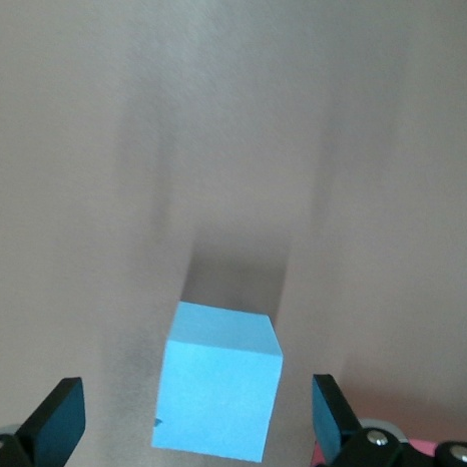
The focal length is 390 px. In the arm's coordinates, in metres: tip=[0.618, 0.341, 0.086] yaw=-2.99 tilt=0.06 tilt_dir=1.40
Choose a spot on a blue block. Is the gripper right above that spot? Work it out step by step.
Blue block: at (222, 356)
Going straight down, the gripper lands at: (202, 350)
Gap right in the picture ≈ 0.010 m
Gap up in the picture ≈ -0.003 m
Picture right, in the arm's axes = (cos(yaw), sin(yaw)) = (cos(-2.99), sin(-2.99)) = (-0.989, -0.151)
Picture up, in the arm's axes = (-sin(yaw), cos(yaw)) = (0.151, -0.989)
Move = gap right × picture right + gap up × picture up = 0.010 × (-0.989, -0.151) + (-0.003) × (0.151, -0.989) = (-0.010, 0.001) m
New position = tip + move = (0.618, 0.341) + (-0.010, 0.001) = (0.608, 0.342) m
Length of the move = √((-0.010)² + 0.001²) = 0.010 m
Lined up (within 0.02 m)? 0.010 < 0.02, so yes
